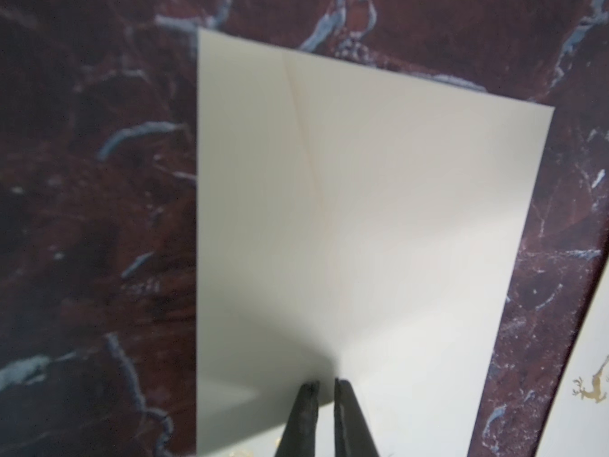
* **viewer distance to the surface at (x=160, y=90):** 6.7 centimetres
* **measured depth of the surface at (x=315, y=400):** 8.8 centimetres
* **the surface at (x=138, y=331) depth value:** 7.9 centimetres
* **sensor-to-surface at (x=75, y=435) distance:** 8.2 centimetres
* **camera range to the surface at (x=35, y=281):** 7.1 centimetres
